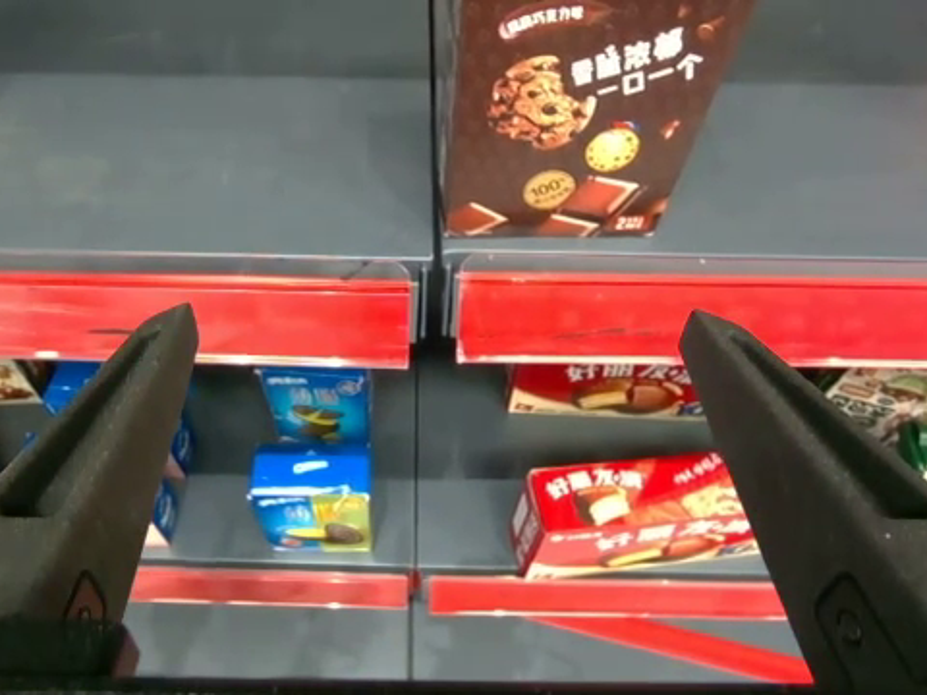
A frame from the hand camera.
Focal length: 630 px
Quick one: is the blue snack box at (x=309, y=495) under 66 mm wide? Format: JSON
=> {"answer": false}
quick check: the brown box at (x=580, y=80) or the red wafer box at (x=615, y=514) closer to cam? Format: JSON
=> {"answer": "brown box"}
Guess how far the blue snack box at (x=309, y=495) is from the lens. (in millimetres) Format: JSON
=> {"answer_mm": 496}
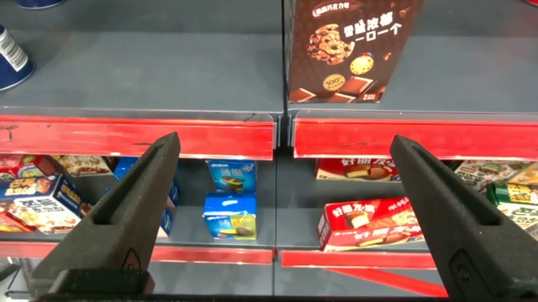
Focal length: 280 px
quick check: the red wafer box at (x=361, y=223) or the brown box at (x=348, y=33) closer to cam? Format: JSON
=> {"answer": "brown box"}
Guess how far the blue snack box at (x=229, y=215) is from the lens. (in millimetres) Format: JSON
=> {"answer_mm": 496}
